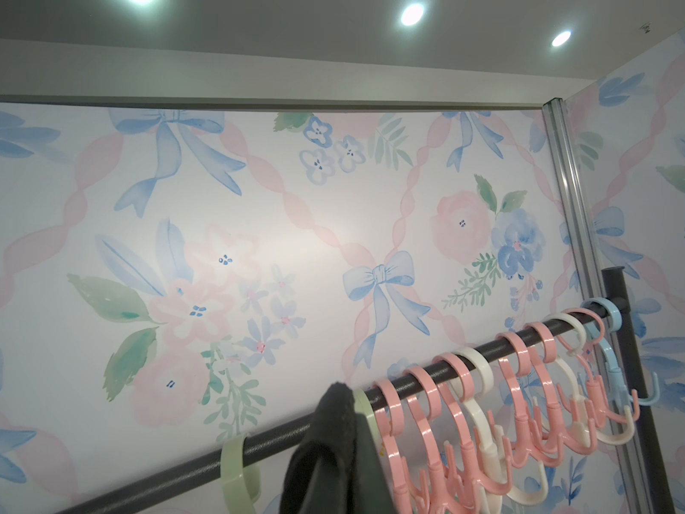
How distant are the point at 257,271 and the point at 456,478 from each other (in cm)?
33.1

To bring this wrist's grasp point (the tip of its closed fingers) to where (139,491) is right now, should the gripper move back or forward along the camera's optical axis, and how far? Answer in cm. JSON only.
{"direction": "forward", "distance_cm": 7.9}

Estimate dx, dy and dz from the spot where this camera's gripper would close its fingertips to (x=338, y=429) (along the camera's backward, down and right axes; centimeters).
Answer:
(1.9, -0.9, -0.4)

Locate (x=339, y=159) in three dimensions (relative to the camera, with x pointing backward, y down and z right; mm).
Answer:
(-502, -159, -5)

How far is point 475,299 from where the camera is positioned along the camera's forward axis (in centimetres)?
56.7

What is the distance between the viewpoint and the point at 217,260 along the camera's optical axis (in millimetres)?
411

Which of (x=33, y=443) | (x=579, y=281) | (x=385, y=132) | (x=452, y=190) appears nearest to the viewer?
(x=33, y=443)

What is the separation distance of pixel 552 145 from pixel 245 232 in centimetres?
72.1

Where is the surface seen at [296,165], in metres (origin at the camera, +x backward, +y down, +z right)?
(-0.472, -0.139, -0.075)

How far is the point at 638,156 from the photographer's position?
0.563m

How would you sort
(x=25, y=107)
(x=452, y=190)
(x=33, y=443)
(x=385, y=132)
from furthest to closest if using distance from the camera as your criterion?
1. (x=452, y=190)
2. (x=385, y=132)
3. (x=25, y=107)
4. (x=33, y=443)

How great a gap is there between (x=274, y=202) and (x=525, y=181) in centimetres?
56.5

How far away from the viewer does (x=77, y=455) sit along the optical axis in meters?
0.327

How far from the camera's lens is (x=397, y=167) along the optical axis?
1.776 ft

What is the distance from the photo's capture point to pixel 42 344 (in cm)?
32.8

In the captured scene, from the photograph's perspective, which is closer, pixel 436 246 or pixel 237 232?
pixel 237 232

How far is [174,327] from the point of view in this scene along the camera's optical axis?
38.0cm

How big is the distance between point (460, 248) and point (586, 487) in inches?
22.49

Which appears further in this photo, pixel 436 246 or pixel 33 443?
pixel 436 246

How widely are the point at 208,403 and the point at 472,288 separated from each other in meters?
0.490

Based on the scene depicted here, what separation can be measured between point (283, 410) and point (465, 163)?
55.0 centimetres

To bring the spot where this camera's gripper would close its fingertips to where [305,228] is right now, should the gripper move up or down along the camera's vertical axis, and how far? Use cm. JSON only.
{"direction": "up", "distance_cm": 9.4}

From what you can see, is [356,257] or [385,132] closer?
[356,257]

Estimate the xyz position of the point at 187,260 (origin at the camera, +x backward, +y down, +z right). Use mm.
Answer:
(-396, 4, -211)

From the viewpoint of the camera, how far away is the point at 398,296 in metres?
0.510

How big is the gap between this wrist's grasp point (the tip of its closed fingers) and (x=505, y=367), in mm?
246

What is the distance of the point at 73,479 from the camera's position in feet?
1.060
